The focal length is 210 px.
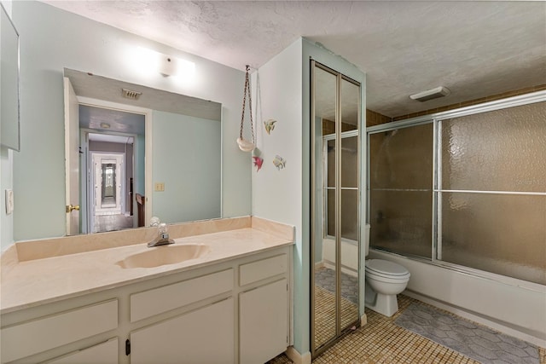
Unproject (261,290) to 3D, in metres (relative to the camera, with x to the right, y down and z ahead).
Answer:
(-0.07, 0.68, 1.34)

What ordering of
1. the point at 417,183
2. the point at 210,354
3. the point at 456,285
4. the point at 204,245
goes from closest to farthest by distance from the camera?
the point at 210,354 < the point at 204,245 < the point at 456,285 < the point at 417,183

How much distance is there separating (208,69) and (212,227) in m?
1.24

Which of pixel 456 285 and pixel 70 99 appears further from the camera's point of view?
pixel 456 285

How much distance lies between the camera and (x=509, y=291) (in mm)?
1758

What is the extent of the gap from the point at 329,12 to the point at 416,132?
193 cm

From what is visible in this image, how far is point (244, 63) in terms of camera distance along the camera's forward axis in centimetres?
173

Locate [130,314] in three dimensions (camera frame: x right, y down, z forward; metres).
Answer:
(-0.62, 0.57, 0.92)

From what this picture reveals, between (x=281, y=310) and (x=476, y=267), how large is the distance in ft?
6.61

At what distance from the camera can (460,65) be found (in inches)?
68.6

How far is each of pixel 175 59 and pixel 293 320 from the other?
2.02 meters

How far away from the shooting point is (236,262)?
1.24 metres

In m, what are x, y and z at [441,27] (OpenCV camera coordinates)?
(1.03, -0.95, 1.31)

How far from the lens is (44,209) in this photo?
115 centimetres

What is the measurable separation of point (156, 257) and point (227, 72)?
4.87 feet

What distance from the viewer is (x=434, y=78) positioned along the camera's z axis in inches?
78.0

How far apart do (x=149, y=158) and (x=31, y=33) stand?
0.82 meters

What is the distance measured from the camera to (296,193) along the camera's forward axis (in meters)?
1.47

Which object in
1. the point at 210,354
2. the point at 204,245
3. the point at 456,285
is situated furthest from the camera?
the point at 456,285

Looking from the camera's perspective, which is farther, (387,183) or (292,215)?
(387,183)

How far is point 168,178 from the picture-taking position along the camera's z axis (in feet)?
5.09

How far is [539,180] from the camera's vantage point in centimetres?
179

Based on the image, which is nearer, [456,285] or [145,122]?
[145,122]
